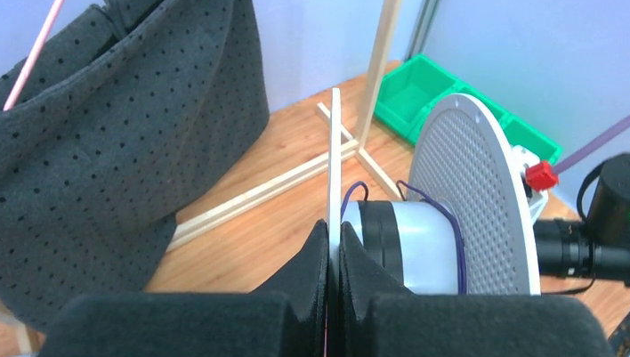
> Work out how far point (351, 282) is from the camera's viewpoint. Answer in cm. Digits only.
8.5
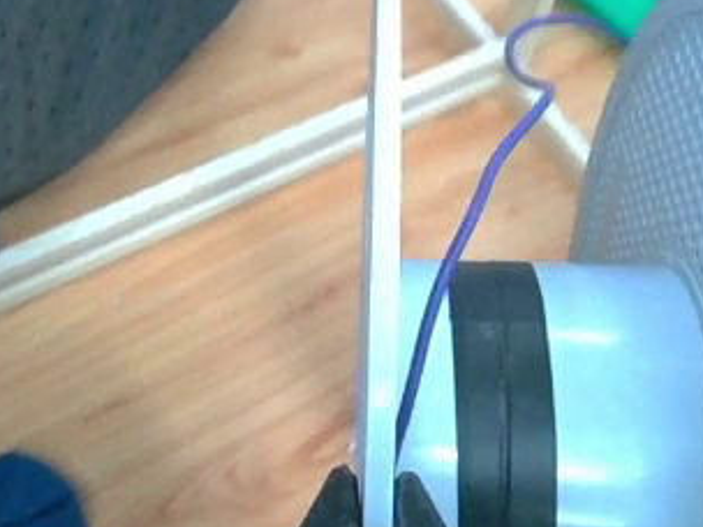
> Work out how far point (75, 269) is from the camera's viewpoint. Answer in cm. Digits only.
58.3
